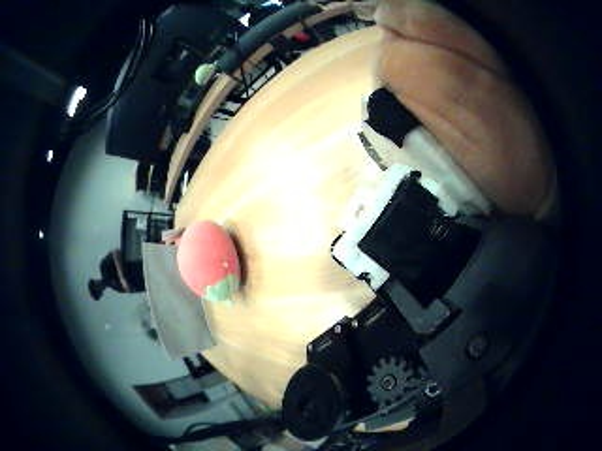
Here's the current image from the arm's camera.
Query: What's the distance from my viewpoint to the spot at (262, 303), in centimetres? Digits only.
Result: 19.0
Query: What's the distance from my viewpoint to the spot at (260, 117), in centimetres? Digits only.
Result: 22.6
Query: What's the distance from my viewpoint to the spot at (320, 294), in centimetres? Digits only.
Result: 14.1
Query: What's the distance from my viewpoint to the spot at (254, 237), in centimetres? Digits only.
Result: 20.5
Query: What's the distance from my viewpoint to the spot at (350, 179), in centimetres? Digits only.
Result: 13.1
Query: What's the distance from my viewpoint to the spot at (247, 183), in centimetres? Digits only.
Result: 22.5
